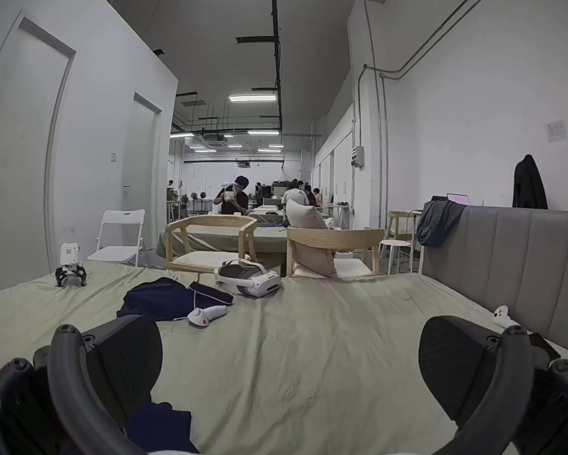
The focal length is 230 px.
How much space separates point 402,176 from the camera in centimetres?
343.9

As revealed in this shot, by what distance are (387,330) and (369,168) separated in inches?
137.75

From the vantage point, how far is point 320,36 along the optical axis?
14.058 feet

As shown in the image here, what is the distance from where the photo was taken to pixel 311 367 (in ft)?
1.496

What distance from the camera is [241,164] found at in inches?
273.55

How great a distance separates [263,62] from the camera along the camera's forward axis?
5.443m

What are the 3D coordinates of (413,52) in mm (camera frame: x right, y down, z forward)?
(2107, -2816, 2577)

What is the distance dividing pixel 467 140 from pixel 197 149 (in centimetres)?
739.2

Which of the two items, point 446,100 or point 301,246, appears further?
point 446,100

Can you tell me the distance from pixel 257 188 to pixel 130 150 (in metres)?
4.663

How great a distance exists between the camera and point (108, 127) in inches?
76.24

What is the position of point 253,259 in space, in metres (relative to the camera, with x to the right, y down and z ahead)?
(-0.206, 0.217, 1.547)

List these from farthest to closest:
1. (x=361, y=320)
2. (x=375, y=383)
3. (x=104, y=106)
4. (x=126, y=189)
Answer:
(x=126, y=189) > (x=104, y=106) > (x=361, y=320) > (x=375, y=383)

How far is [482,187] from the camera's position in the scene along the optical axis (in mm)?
1754

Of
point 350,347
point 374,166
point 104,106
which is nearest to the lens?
point 350,347

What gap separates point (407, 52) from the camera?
2736mm

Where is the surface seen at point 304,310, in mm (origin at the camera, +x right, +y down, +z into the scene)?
(69, 285, 751)

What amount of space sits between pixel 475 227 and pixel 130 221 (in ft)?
7.480

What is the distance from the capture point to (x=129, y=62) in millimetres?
1947

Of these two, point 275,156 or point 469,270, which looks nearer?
point 469,270

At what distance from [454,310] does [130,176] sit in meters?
3.520

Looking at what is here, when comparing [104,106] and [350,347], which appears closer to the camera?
[350,347]

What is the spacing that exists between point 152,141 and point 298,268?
3.244 m
